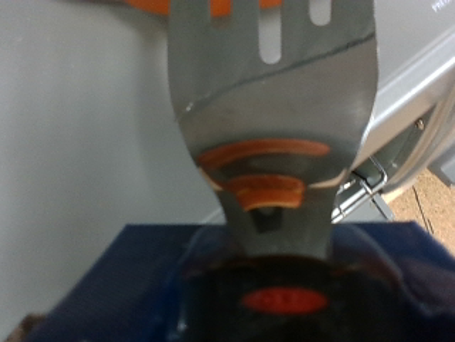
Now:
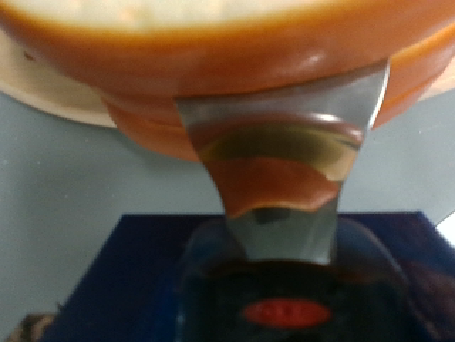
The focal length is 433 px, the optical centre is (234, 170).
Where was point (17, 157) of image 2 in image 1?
[30, 36]
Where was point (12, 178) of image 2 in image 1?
[26, 53]
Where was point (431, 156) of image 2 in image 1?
[384, 22]
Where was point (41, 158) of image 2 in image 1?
[50, 36]
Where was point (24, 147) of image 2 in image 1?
[36, 28]
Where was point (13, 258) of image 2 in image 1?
[29, 117]
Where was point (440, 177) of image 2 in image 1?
[391, 40]
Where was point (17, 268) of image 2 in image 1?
[33, 124]
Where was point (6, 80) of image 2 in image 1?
out of view
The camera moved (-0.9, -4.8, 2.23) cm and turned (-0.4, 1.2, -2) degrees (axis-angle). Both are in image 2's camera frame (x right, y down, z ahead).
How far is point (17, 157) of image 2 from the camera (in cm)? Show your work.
In image 1: (30, 36)
Lens distortion: small
With the camera's turn undone = (30, 36) rotated by (0.4, -1.2, 2) degrees = (23, 24)
Parallax in y = 24 - 157 = -133 px
Pixels from centre = 24 - 170 = -146 px
Depth = (focal length × move down - pixels from centre × move ahead) / parallax = (433 × (-4.8) - (-146) × 2.23) / (-133) = (-2078.4 - (-325.58)) / (-133) = -1752.82 / (-133) = 13.2 cm
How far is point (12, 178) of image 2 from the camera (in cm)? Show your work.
In image 1: (26, 53)
Lens distortion: small
With the camera's turn undone = (26, 53) rotated by (0.4, -1.2, 2) degrees = (19, 41)
Parallax in y = 41 - 178 = -137 px
Pixels from centre = 41 - 170 = -129 px
Depth = (focal length × move down - pixels from centre × move ahead) / parallax = (433 × (-4.8) - (-129) × 2.23) / (-137) = (-2078.4 - (-287.67)) / (-137) = -1790.73 / (-137) = 13.1 cm
